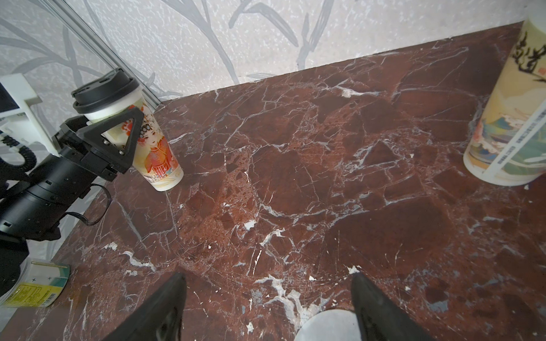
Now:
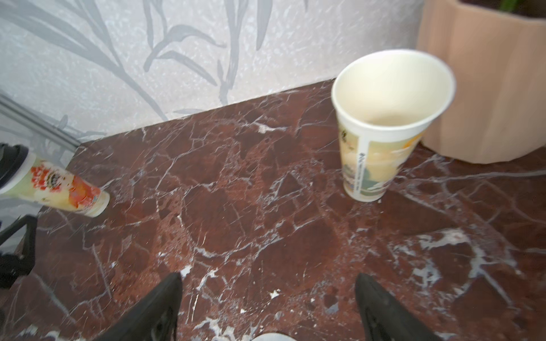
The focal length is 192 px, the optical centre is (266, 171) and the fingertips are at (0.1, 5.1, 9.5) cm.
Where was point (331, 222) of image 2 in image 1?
[441, 203]
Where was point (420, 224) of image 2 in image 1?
out of view
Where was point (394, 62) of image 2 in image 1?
out of view
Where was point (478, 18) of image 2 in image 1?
out of view
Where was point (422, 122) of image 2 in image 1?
out of view
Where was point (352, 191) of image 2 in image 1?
[480, 170]
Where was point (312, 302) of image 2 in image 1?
[407, 291]
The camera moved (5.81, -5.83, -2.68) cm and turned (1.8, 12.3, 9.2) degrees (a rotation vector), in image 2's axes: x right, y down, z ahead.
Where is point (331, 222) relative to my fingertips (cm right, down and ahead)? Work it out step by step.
Match in image 1: (441, 203)
Lens distortion: small
Corrected for the turn = (441, 203) rotated by (-1.8, -12.3, -9.2) degrees = (380, 183)
Parallax in x = 380 - 331 = 49 px
Pixels from centre = 380 - 266 = 114 px
Depth = (focal length * move right - pixels from centre * move ahead) / parallax = (192 * 5.81 - 114 * (-2.68)) / 49 = (1115.52 - (-305.52)) / 49 = 1421.04 / 49 = 29.0 cm
Right of the camera ~ 9.8 cm
Down from the camera ~ 7.2 cm
From the fingertips = (right, down, depth) - fingertips = (9.8, 7.2, 29.0) - (0.1, 5.1, 9.5) = (9.7, 2.1, 19.5) cm
Would the fingertips close on that exact spot? no
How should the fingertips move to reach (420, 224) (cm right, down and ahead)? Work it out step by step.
Match in image 1: out of view, so can't triangulate
Depth by eye ~ 25.4 cm
Right of the camera ~ 20.4 cm
Down from the camera ~ 6.5 cm
From the fingertips = (right, down, depth) - fingertips = (20.4, 6.5, 25.4) - (0.1, 5.1, 9.5) = (20.3, 1.4, 15.9) cm
Would the fingertips close on that exact spot? no
